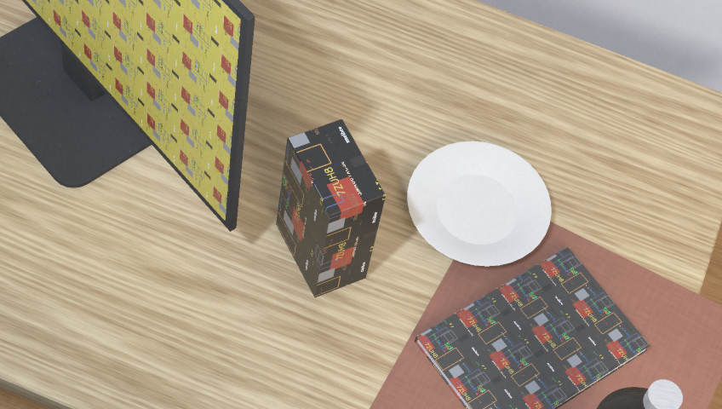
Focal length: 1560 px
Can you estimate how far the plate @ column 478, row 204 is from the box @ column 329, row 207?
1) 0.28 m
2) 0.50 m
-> 1
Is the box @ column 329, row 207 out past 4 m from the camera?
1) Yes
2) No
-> 2
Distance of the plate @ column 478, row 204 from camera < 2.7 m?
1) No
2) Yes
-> 2
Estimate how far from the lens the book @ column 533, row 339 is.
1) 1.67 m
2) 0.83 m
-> 1
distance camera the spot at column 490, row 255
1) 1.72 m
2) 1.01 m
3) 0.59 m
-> 1
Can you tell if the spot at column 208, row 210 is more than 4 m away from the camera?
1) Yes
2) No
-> 2
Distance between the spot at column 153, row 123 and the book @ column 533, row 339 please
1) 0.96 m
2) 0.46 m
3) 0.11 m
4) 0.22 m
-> 2
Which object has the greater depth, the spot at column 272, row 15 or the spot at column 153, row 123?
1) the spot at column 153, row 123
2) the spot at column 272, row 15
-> 2
